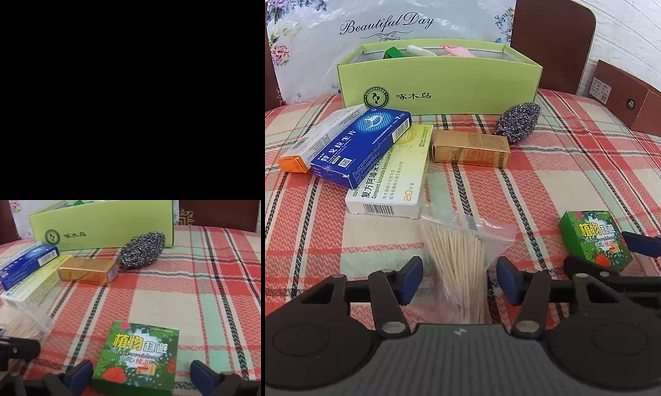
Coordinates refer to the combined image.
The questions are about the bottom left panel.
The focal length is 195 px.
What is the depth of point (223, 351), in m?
0.168
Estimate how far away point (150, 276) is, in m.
0.265
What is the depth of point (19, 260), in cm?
27.0
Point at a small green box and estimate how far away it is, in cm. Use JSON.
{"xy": [140, 358], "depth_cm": 14.6}
